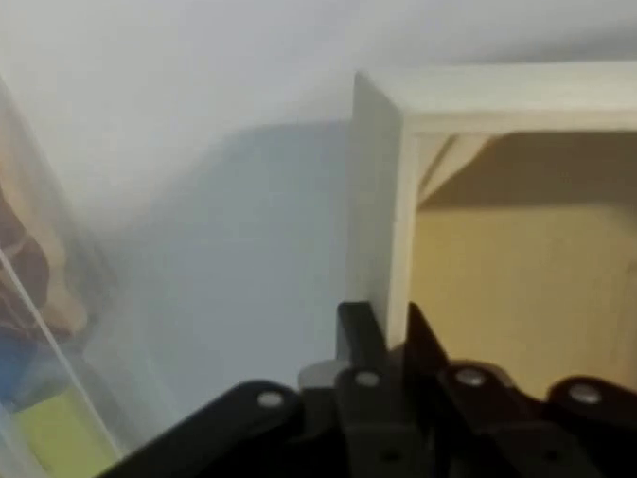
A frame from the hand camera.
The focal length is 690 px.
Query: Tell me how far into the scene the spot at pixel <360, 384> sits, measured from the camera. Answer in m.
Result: 0.127 m.
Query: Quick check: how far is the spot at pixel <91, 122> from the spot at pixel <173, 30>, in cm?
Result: 4.5 cm.
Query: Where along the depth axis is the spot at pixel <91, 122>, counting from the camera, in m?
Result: 0.243 m.
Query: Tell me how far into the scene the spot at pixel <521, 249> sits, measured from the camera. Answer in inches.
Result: 8.6 in.
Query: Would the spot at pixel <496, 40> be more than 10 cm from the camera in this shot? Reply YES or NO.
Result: YES.
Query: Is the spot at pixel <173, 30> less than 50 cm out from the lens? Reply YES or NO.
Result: YES.
